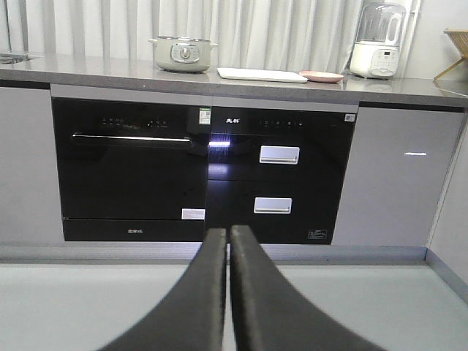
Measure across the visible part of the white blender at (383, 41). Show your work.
True size ≈ 22.0 cm
Edges: (356, 36), (400, 44)
Size in the image = √((400 - 356)² + (44 - 36)²) = 45 px
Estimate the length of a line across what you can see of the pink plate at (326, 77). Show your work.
True size ≈ 18.6 cm
Edges: (299, 75), (342, 79)
Size in the image = √((342 - 299)² + (79 - 75)²) = 43 px
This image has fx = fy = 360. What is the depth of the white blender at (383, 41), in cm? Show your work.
Depth = focal length × true size / size in the image = 360 × 22.0 / 45 = 176.0 cm
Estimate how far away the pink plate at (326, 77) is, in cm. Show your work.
Depth = focal length × true size / size in the image = 360 × 18.6 / 43 = 155.7 cm
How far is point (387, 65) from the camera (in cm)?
181.5
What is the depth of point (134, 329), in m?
0.064
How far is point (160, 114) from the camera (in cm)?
138.5
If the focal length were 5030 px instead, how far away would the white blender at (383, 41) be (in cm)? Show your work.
Depth = focal length × true size / size in the image = 5030 × 22.0 / 45 = 2459.1 cm
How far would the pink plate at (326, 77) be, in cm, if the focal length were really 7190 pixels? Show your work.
Depth = focal length × true size / size in the image = 7190 × 18.6 / 43 = 3110.1 cm
